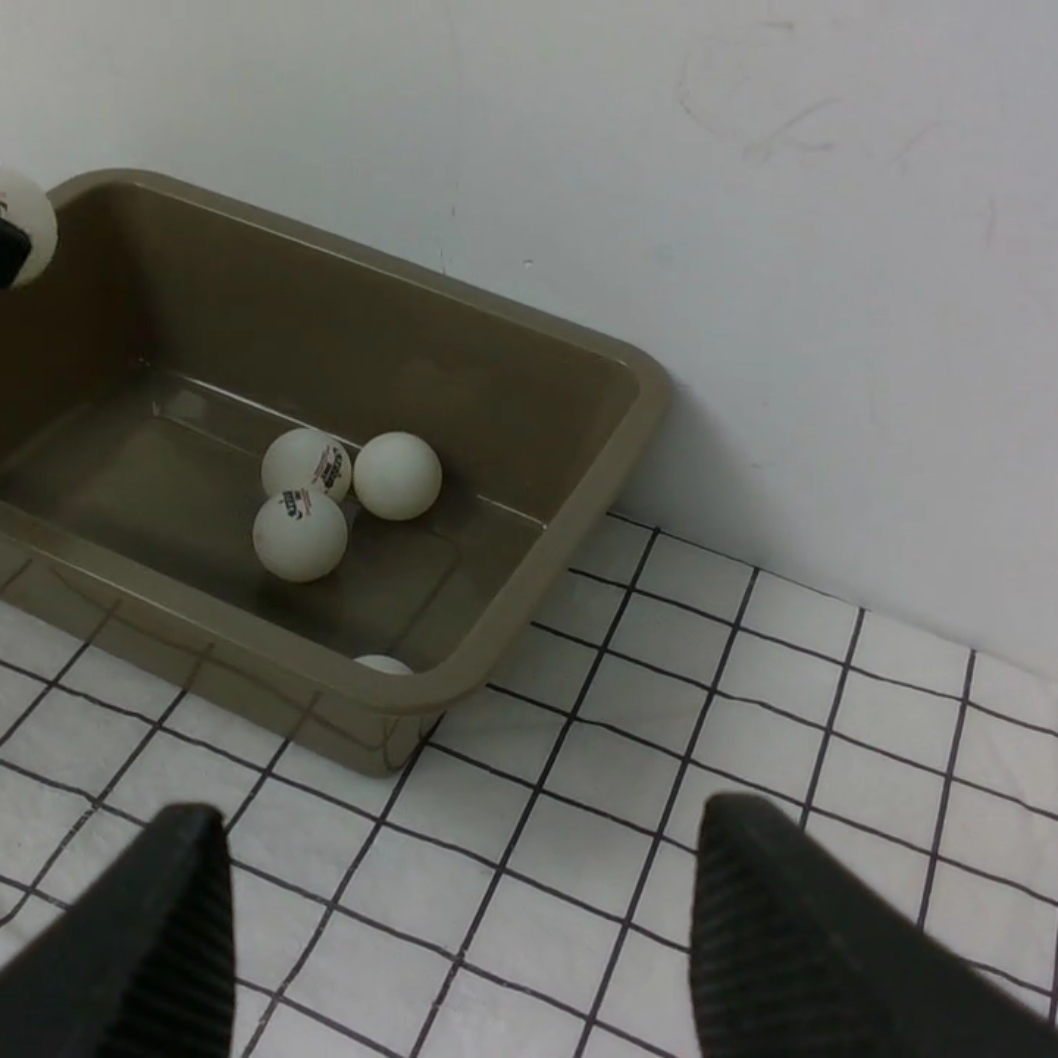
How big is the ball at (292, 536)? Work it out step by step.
True span ≈ 3.9 cm
Edges: (253, 536), (347, 536)
Span in the image = 347 - 253 = 94 px
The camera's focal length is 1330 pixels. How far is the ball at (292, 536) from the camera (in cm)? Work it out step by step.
Distance = focal length × true span / span in the image = 1330 × 3.9 / 94 = 55.2 cm
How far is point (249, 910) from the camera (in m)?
0.46
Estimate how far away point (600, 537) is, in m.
0.60
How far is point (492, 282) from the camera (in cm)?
57.5
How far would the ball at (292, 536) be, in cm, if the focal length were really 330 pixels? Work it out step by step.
Distance = focal length × true span / span in the image = 330 × 3.9 / 94 = 13.7 cm
